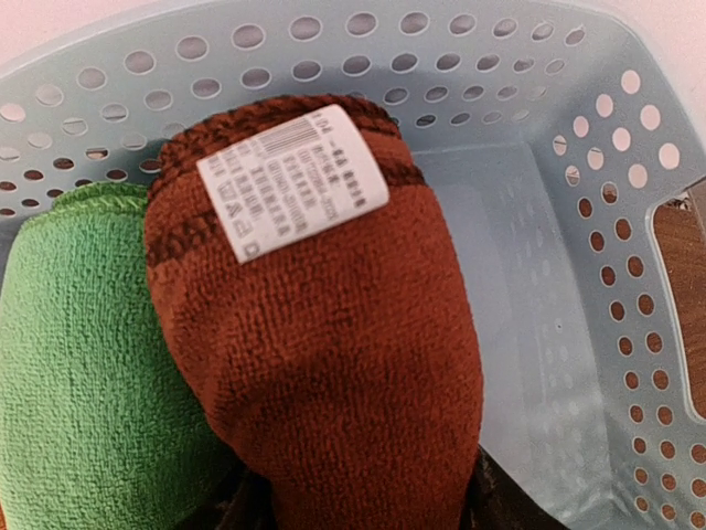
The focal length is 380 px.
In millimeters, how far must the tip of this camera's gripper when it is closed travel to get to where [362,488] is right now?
37

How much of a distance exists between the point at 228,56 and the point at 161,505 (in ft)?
0.358

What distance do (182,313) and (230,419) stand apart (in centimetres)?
2.1

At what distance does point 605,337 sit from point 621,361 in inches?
0.52

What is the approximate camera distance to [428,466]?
0.061 metres

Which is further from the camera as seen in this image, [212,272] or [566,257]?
[566,257]

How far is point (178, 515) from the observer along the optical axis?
62mm

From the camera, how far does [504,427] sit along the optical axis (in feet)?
0.423

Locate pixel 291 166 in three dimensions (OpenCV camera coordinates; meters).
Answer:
(-0.012, -0.018, 0.066)

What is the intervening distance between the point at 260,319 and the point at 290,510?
39 millimetres

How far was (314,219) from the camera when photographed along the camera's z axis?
0.065 meters

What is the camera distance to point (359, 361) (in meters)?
0.062

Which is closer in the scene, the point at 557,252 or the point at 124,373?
the point at 124,373

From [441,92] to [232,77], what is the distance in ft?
0.226

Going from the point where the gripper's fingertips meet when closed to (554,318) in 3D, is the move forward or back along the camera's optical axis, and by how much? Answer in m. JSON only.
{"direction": "forward", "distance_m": 0.049}

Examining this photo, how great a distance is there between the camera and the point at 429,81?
111 millimetres

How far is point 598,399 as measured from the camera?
13.4 centimetres

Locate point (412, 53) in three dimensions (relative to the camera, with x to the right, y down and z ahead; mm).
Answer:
(16, -62, 98)

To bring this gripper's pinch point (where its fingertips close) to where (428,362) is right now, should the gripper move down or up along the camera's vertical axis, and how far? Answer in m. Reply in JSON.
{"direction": "up", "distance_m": 0.037}

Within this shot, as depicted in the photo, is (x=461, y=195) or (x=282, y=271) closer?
(x=282, y=271)

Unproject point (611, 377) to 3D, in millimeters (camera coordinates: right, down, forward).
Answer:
(107, 48, 128)

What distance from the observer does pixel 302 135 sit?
6.8 centimetres

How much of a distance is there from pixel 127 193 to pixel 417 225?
6.8cm

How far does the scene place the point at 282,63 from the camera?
9.2 centimetres

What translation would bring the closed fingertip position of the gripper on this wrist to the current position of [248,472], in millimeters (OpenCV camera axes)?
(-25, -10, -23)
